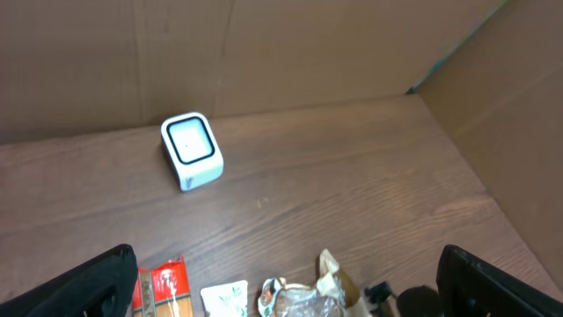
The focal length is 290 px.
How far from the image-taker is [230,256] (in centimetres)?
52.8

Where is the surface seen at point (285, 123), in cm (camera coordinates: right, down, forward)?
(0.6, -9.2, 73.6)

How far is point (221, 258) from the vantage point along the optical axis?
0.521m

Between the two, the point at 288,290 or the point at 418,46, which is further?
the point at 418,46

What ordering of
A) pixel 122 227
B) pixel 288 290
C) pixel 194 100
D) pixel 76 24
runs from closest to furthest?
pixel 76 24 < pixel 122 227 < pixel 288 290 < pixel 194 100

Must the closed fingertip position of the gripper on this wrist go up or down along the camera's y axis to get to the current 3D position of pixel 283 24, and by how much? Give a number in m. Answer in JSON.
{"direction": "up", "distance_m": 0.279}

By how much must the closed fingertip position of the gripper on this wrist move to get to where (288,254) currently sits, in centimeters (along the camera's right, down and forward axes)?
(1.3, 15.5, 47.1)

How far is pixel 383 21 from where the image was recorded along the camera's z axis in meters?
0.616

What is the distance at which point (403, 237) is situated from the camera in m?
0.678

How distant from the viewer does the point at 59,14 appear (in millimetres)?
368

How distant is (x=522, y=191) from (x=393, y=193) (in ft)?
1.295

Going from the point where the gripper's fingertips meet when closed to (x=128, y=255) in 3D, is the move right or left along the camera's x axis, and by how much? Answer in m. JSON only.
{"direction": "left", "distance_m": 0.049}

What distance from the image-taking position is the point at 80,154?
532 millimetres

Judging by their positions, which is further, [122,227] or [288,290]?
[288,290]

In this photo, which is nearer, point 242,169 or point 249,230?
point 249,230

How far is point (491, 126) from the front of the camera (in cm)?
83.4

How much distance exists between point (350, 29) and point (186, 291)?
584 millimetres

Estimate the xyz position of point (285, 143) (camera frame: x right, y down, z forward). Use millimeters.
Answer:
(6, -38, 704)

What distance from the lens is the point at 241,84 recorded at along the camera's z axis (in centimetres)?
61.5

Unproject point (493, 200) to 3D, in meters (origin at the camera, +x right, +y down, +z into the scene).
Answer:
(0.639, 0.124, 0.857)

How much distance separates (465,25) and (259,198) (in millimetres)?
712

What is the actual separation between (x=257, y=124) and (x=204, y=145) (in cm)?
19.1

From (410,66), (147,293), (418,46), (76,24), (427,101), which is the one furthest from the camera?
(427,101)

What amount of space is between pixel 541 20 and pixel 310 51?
58.5cm

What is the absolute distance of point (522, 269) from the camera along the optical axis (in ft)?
2.467

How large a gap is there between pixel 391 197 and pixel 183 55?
0.579 meters

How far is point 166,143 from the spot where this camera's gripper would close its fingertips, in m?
0.473
